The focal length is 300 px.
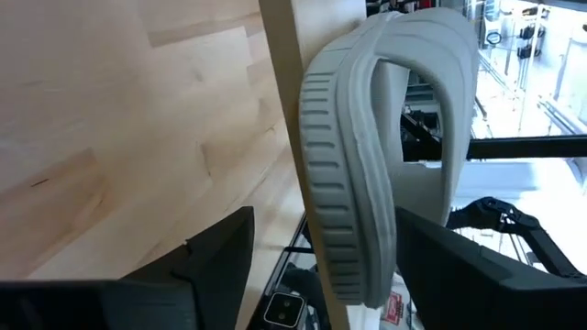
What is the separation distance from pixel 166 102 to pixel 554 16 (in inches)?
212.50

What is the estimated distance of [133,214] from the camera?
0.212 meters

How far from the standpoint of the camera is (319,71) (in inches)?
3.99

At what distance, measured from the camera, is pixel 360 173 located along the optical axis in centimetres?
9.3

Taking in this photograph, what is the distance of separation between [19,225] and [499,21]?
223.61 inches

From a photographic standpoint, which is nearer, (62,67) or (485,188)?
(62,67)

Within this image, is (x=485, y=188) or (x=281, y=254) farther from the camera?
(x=485, y=188)

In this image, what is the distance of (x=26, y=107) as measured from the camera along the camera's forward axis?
0.152 meters

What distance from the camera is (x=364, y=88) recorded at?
0.097 meters

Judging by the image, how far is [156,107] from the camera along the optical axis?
232 millimetres

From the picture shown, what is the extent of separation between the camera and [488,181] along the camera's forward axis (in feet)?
12.657

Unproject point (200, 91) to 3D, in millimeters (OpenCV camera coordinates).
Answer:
(-91, -73, 281)

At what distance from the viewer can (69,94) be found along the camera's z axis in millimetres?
171

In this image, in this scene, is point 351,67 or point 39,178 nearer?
point 351,67

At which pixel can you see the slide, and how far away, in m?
(353, 183), 0.095 m

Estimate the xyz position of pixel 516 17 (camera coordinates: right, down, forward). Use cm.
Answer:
(316.8, -215.5, 421.6)

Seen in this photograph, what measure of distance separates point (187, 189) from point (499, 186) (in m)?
4.458

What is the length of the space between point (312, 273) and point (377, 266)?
1.193ft
